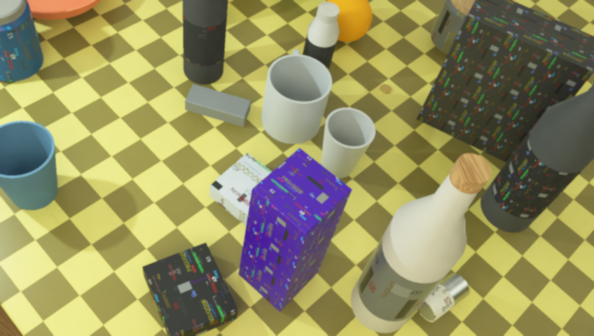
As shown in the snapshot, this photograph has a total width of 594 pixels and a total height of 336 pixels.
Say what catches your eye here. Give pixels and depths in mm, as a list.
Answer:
- box [291, 227]: 576 mm
- cup [347, 134]: 842 mm

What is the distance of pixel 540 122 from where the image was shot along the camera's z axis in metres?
0.715

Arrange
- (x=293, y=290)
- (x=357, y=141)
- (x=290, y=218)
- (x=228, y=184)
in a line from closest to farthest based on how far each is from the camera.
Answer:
(x=290, y=218) < (x=293, y=290) < (x=228, y=184) < (x=357, y=141)

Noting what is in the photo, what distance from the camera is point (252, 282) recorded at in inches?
28.76

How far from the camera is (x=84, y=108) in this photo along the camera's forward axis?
852mm

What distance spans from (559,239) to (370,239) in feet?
0.887

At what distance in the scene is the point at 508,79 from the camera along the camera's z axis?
31.42 inches

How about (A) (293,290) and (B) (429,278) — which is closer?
(B) (429,278)

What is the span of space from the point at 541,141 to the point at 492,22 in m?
0.163

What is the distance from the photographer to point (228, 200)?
0.773 meters

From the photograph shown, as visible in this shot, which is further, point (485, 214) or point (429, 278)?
point (485, 214)

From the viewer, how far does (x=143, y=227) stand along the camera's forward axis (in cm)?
76.5

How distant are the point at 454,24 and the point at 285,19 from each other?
273 mm

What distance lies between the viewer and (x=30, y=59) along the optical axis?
84.2 cm

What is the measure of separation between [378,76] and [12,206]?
56.1cm

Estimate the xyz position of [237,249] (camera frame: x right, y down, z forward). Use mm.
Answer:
(-75, 102, 766)

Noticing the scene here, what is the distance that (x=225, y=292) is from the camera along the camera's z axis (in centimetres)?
70.1

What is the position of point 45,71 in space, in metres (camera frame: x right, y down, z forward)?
(-0.361, -0.139, 0.878)
